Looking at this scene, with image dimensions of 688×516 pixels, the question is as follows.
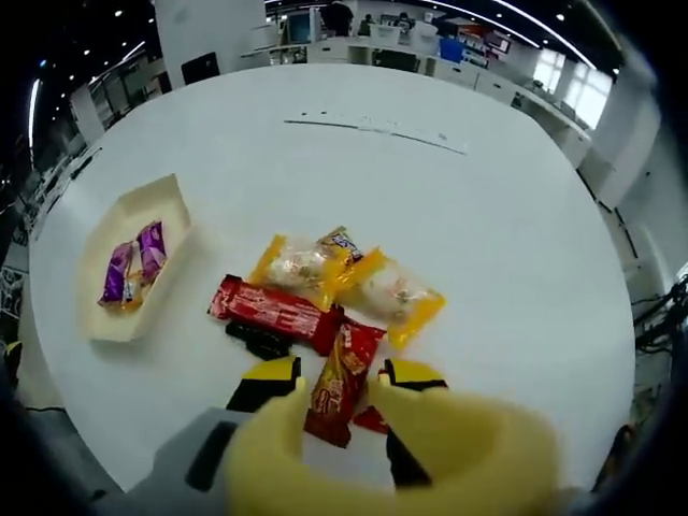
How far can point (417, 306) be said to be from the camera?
14.1cm

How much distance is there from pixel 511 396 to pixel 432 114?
46.8 centimetres

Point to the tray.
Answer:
[101, 321]

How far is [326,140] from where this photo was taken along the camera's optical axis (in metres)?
0.279

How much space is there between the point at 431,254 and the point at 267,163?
21.4 centimetres

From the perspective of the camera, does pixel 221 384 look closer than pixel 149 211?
Yes

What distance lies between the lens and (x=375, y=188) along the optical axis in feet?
0.747

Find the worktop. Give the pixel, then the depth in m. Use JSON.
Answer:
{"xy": [452, 204], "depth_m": 0.221}

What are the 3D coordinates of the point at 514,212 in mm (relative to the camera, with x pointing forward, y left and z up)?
(223, -221, 61)

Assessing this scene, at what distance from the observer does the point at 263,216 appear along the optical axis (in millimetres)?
206

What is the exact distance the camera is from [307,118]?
31.9cm

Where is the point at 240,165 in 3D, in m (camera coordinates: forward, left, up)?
(0.252, 0.131, 0.122)

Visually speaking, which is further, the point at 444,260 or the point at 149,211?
the point at 149,211

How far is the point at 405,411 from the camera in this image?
0.208ft

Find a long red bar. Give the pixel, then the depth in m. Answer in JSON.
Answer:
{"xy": [270, 311], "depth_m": 0.144}

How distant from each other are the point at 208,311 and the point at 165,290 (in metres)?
0.052

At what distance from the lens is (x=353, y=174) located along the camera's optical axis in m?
0.239

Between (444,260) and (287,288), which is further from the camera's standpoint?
(444,260)

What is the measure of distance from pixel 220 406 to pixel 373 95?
56.3 cm

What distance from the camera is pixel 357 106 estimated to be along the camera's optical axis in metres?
0.349
